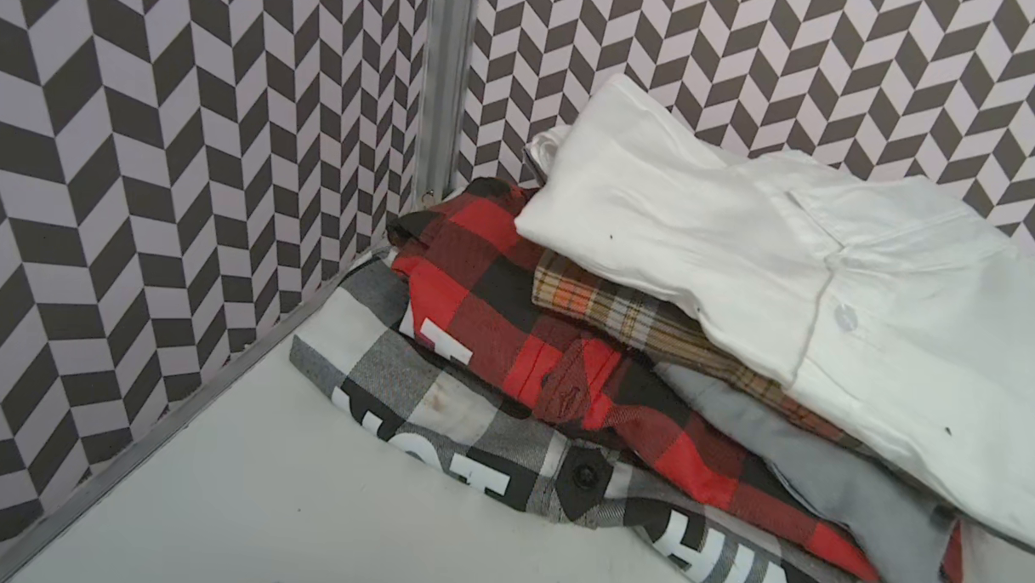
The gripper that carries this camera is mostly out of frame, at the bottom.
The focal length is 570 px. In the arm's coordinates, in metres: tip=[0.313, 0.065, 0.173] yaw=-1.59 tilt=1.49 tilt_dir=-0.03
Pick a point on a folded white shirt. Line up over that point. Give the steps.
Folded white shirt: pixel (864, 348)
Going straight down, the gripper lands: below the picture
Gap right in the picture: about 0.160 m
Gap up in the picture: about 0.131 m
Picture right, in the arm's axes = (cos(yaw), sin(yaw)) = (cos(-1.59), sin(-1.59)) = (-0.019, -1.000)
Picture up, in the arm's axes = (-sin(yaw), cos(yaw)) = (1.000, -0.019)
Move = gap right * picture right + gap up * picture up = 0.160 * (-0.019, -1.000) + 0.131 * (1.000, -0.019) = (0.128, -0.162) m
Goal = tip + move = (0.313, 0.065) + (0.128, -0.162) = (0.441, -0.097) m
Distance to move = sqrt(0.128^2 + (-0.162)^2) = 0.206 m
Lined up before moving (within 0.02 m)? 0.206 >= 0.02, so no
